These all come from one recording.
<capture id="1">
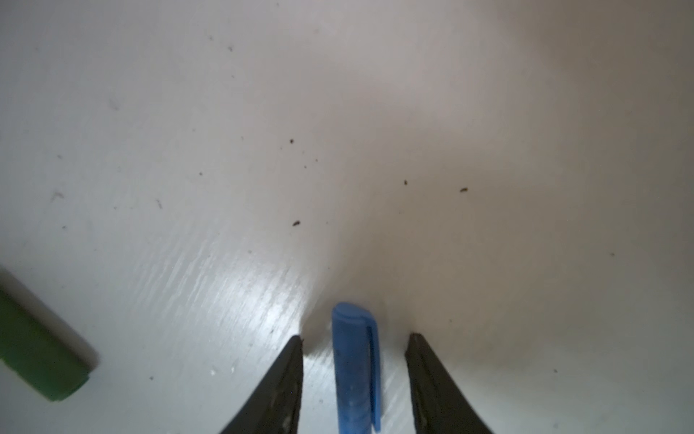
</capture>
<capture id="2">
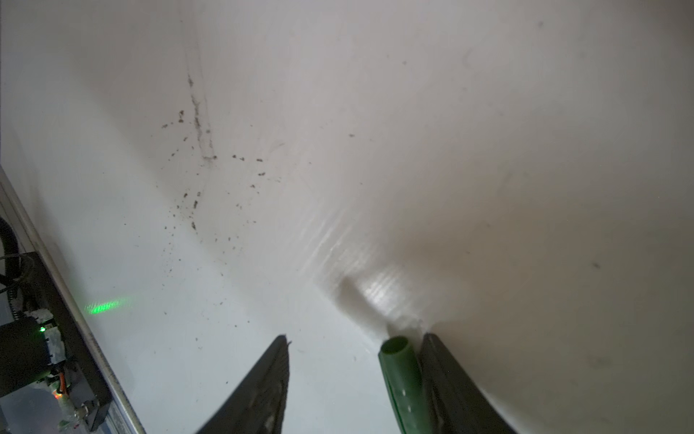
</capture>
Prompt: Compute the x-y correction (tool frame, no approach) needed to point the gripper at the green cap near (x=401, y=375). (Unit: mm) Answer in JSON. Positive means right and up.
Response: {"right_mm": 19, "up_mm": -10}

